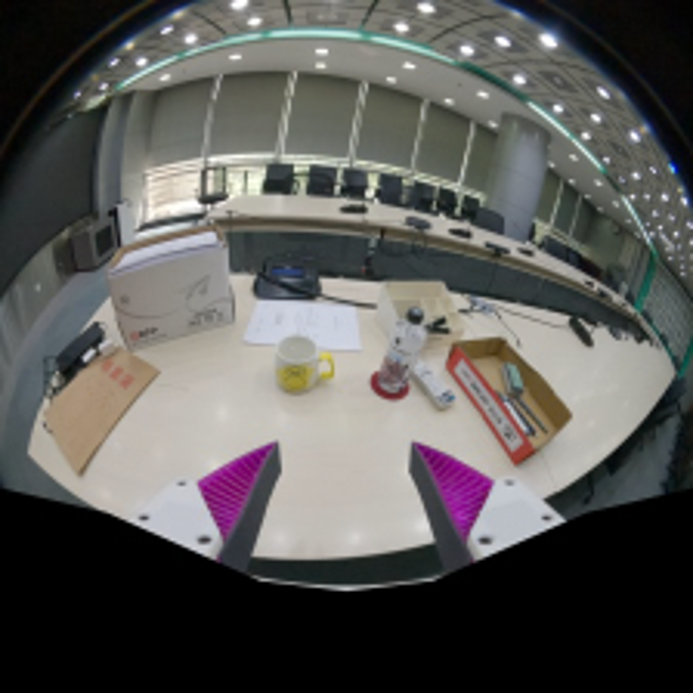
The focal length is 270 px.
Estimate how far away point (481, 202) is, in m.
5.54
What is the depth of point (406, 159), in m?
4.58
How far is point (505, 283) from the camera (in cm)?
248.7
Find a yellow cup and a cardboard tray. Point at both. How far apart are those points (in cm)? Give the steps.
Yellow cup: at (298, 363), depth ≈ 48.5 cm
Cardboard tray: at (542, 400), depth ≈ 58.9 cm
Offset in the image plane ≈ 63.8 cm
Depth offset = 58.9 - 48.5 = 10.4 cm
Total distance = sqrt(offset in the image plane^2 + depth offset^2) = sqrt(63.8^2 + 10.4^2) = 64.6 cm
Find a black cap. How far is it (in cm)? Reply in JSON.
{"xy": [416, 317], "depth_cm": 46.3}
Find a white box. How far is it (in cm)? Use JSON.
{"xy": [168, 286], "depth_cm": 50.1}
